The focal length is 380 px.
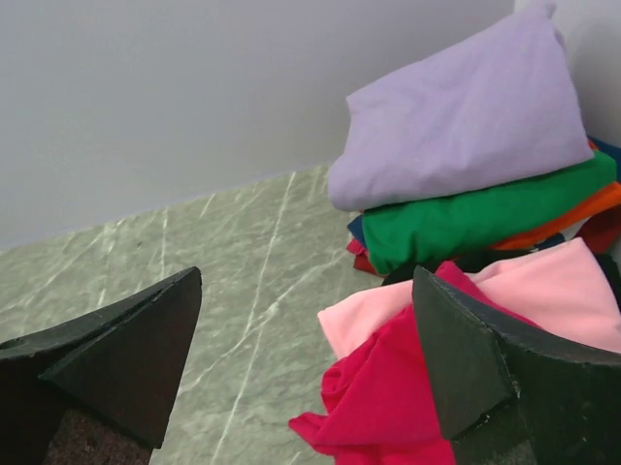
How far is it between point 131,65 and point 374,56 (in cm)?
33.9

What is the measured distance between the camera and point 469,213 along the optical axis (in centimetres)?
32.2

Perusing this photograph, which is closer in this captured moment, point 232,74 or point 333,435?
point 333,435

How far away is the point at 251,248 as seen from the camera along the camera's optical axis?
0.56m

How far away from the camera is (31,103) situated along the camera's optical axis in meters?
0.55

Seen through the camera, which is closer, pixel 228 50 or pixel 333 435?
pixel 333 435

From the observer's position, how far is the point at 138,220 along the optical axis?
684 mm

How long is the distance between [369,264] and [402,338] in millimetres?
199

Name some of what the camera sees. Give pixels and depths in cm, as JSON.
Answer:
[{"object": "loose crimson t-shirt", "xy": [388, 397], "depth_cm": 25.6}, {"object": "lavender t-shirt", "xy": [456, 116], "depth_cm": 32.6}, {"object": "pink t-shirt", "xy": [553, 292], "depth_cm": 28.4}, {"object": "green t-shirt", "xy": [466, 218], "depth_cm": 32.3}, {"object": "orange t-shirt", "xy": [572, 214], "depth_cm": 32.0}]

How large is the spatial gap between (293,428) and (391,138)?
0.27 metres

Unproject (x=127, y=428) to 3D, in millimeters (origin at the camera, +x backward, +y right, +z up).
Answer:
(-94, -47, -49)

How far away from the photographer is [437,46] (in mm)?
536

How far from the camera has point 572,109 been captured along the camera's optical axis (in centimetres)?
26.9

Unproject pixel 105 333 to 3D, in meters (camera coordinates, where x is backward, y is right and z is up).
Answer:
(-0.085, -0.048, -0.023)

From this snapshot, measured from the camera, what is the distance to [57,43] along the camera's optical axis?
0.50m

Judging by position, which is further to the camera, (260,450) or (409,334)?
(260,450)

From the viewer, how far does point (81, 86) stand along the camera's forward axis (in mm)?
538

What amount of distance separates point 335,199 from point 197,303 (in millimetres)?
258
